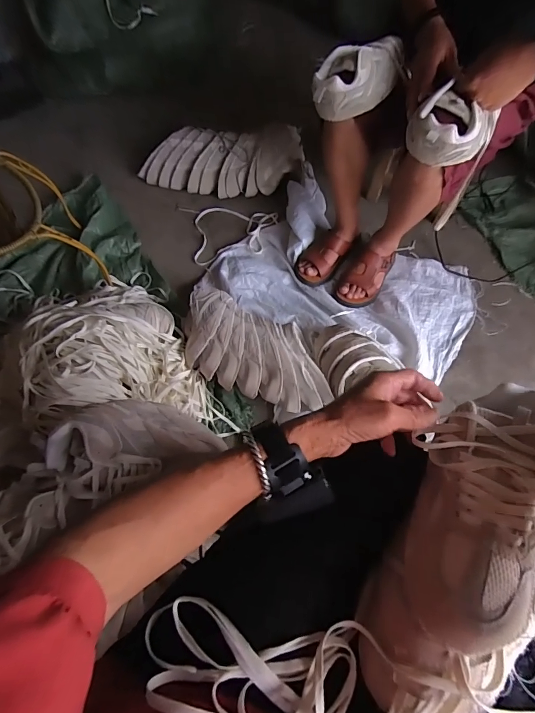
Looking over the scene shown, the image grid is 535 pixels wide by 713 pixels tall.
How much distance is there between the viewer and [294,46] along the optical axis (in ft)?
5.698

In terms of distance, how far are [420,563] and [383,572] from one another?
0.158ft

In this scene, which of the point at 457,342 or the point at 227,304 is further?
the point at 457,342

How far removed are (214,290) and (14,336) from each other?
621 mm

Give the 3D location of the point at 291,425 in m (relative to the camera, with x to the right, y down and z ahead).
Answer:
(0.020, 0.059, 0.323)

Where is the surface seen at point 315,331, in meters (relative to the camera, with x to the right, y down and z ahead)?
(0.139, -0.071, 1.089)

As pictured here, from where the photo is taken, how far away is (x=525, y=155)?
1.524m

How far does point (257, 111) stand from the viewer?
72.20 inches

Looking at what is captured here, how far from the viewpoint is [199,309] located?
3.492ft

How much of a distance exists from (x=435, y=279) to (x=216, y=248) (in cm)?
80.7

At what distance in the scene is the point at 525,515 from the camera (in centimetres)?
32.3

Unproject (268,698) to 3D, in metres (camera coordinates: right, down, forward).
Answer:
(0.001, 0.299, 0.332)

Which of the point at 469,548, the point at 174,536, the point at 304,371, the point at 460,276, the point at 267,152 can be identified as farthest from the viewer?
the point at 267,152

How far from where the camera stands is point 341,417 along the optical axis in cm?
32.5

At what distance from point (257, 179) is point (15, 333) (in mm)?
1041

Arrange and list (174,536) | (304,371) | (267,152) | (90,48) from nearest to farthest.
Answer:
(174,536) → (304,371) → (267,152) → (90,48)

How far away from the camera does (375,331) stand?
1122 millimetres

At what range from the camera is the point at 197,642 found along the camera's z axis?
348 mm

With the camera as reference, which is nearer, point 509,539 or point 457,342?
point 509,539

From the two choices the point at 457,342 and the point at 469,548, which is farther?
the point at 457,342

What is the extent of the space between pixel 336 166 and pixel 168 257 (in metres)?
0.742

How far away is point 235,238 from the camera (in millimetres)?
1489

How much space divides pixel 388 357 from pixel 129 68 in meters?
1.874
